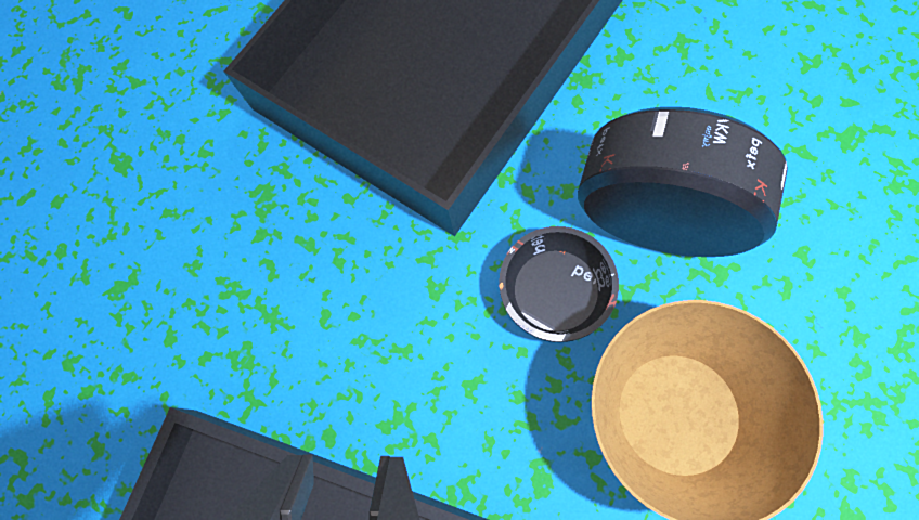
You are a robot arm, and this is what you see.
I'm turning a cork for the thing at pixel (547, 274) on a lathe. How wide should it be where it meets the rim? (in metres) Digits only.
0.05

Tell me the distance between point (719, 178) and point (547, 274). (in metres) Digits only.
0.10

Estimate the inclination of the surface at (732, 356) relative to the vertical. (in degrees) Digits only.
25

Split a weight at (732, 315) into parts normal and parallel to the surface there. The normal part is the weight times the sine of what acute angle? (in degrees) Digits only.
16

